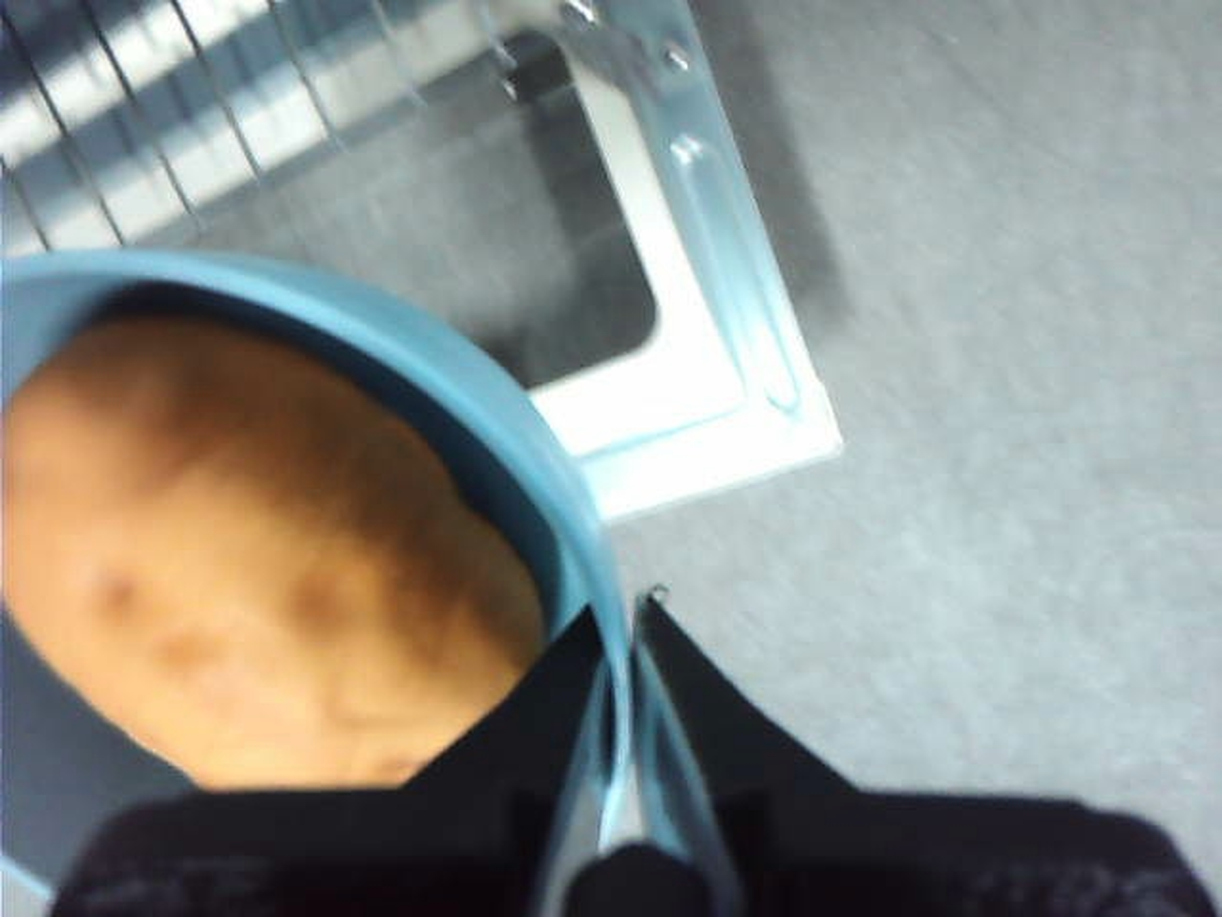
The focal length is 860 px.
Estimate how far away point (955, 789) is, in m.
0.308
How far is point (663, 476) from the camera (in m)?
0.258
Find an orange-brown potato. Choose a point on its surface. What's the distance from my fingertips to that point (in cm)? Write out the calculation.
Where the fingertips would meet: at (625, 622), depth ≈ 13.4 cm
Orange-brown potato: at (249, 562), depth ≈ 12.4 cm
Ahead = object depth − fingertip depth = 12.4 − 13.4 = -1.0 cm
Right of the fingertips ≈ -5.4 cm
Down from the fingertips ≈ -1.1 cm
Total distance = √(ahead² + right² + down²) = √((-1.0)² + (-5.4)² + (-1.1)²) = 5.6 cm
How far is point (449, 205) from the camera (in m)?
0.283
